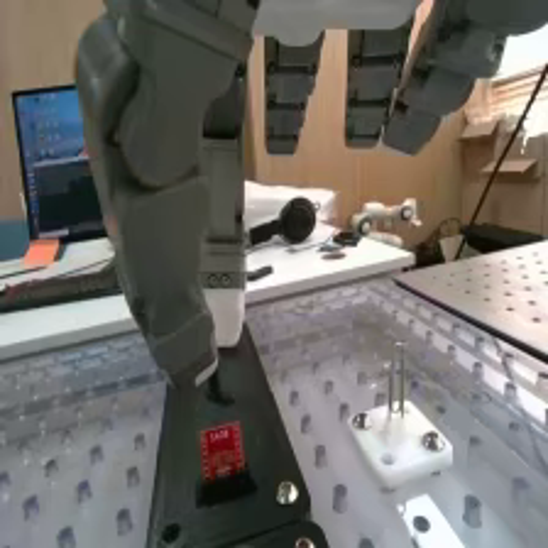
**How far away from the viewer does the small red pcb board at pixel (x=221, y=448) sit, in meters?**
0.157 meters.

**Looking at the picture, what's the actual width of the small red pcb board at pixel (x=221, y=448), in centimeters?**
2.0 centimeters.

